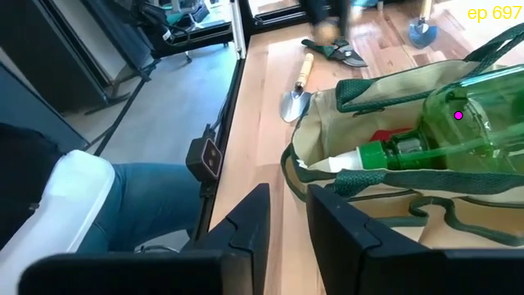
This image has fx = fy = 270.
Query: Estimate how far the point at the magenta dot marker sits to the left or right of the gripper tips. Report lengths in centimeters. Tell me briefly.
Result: 10.7 centimeters right, roughly.
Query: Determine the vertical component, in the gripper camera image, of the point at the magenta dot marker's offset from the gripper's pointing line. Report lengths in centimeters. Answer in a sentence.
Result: Move 1.8 centimeters up.
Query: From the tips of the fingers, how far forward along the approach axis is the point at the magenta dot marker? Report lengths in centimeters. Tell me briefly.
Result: 6.2 centimeters more.
